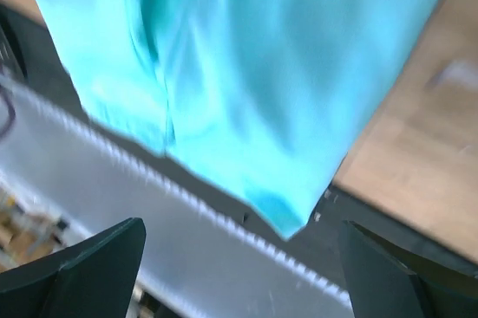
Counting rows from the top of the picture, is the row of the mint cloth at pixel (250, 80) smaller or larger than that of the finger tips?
Smaller
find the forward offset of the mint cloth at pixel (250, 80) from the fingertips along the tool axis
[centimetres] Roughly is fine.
6 centimetres
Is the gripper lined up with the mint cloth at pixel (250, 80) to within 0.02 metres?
No
